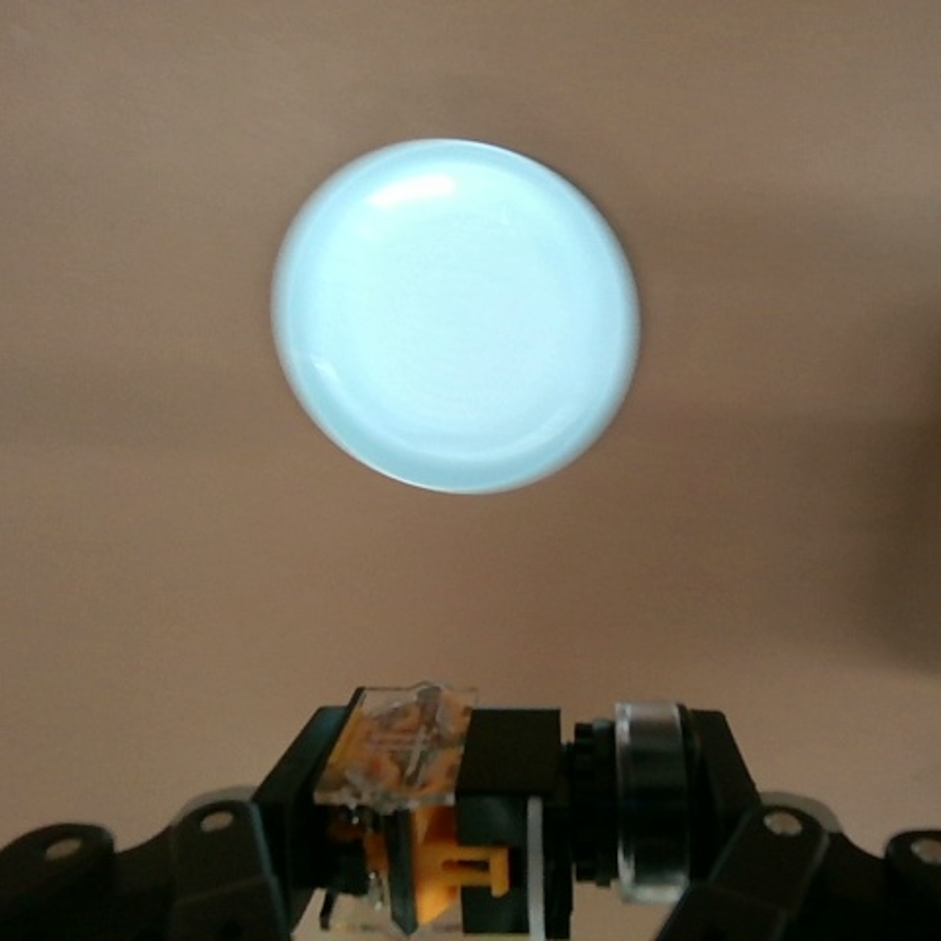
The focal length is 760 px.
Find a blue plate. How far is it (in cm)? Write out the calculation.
Position in the image: (457, 312)
Opposite edges: (273, 316), (640, 316)
Span in the image = 640 - 273 = 367 px
Actual span ≈ 19.3 cm
Distance from the camera = focal length · actual span / span in the image = 760 · 19.3 / 367 = 40.0 cm
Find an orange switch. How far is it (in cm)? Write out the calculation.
Position in the image: (440, 865)
Opposite edges: (414, 865), (508, 860)
Span in the image = √((508 - 414)² + (865 - 860)²) = 94 px
Actual span ≈ 1.5 cm
Distance from the camera = focal length · actual span / span in the image = 760 · 1.5 / 94 = 12.1 cm
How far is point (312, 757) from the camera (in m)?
0.134
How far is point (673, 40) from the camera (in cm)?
36.9
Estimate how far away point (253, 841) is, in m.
0.107
